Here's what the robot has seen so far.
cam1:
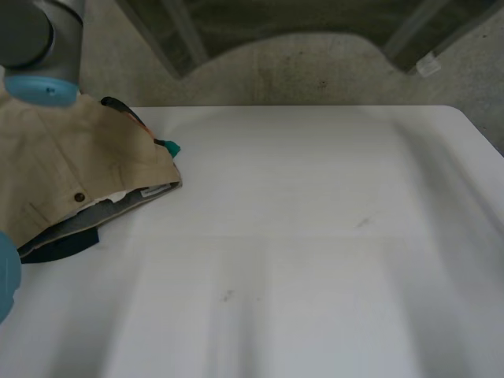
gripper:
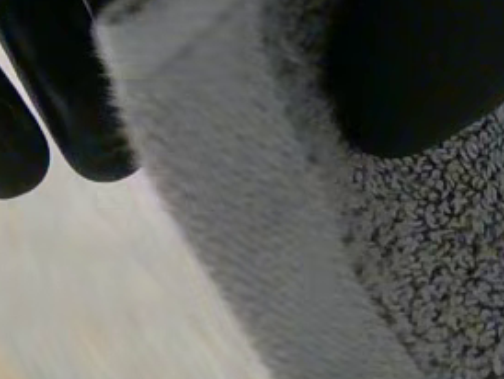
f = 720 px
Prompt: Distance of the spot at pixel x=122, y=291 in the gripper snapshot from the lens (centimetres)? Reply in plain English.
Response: The spot at pixel x=122, y=291 in the gripper snapshot sits about 50.1 cm away.

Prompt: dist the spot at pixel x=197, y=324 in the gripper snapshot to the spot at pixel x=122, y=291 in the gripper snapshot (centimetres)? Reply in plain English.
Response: Close to 5.8 cm.

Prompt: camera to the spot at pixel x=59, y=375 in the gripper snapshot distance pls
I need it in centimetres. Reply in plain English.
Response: The camera is 48.5 cm from the spot at pixel x=59, y=375 in the gripper snapshot.

